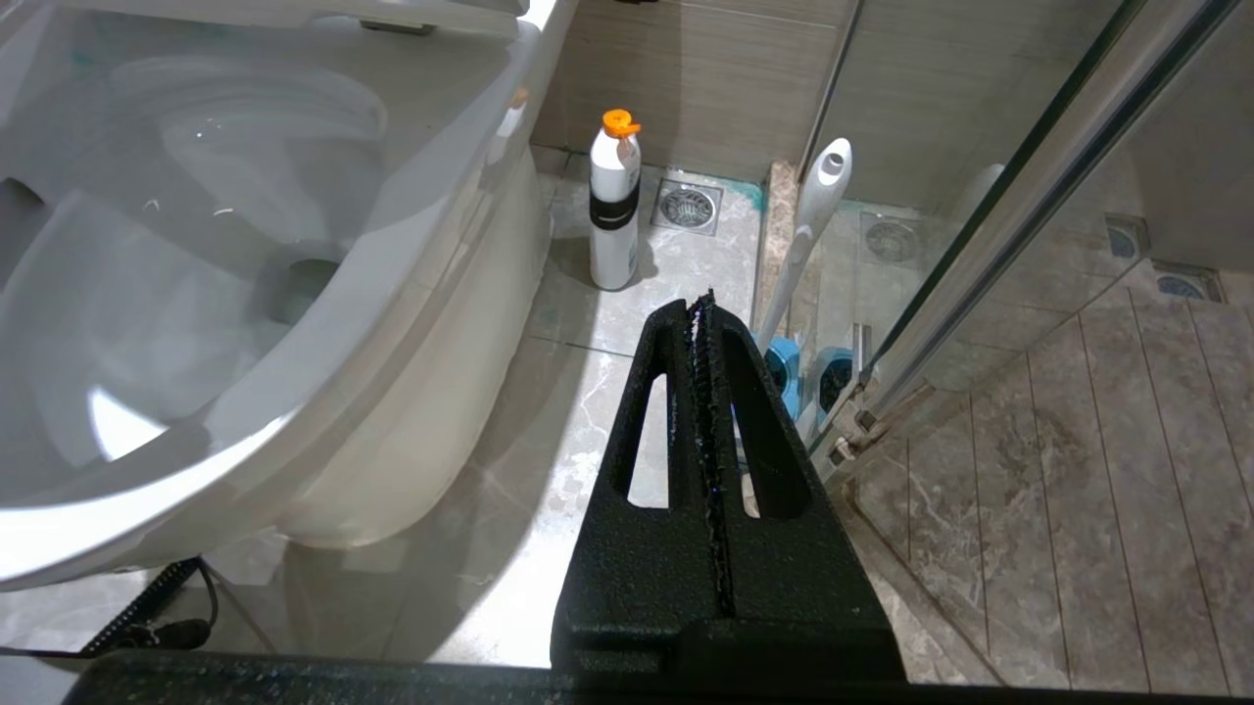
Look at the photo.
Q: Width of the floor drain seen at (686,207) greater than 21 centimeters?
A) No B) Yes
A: A
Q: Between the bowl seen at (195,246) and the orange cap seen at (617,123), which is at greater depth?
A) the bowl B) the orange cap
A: B
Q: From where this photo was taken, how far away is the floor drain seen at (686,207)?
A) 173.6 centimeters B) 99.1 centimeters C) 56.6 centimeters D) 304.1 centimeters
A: B
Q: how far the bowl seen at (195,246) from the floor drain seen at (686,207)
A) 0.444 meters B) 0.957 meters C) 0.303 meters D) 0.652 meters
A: D
